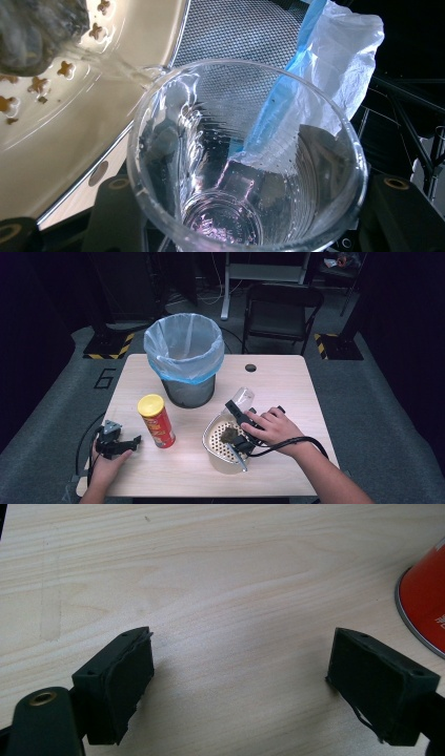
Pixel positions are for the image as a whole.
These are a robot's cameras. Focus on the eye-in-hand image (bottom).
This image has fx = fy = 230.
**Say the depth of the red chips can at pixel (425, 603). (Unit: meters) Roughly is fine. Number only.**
0.11

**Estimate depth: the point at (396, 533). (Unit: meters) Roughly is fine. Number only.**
0.15

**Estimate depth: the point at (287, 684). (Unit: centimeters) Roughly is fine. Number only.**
10

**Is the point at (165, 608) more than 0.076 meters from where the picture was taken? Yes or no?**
Yes.

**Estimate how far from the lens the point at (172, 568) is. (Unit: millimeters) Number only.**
137

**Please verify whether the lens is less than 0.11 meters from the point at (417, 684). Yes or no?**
Yes.

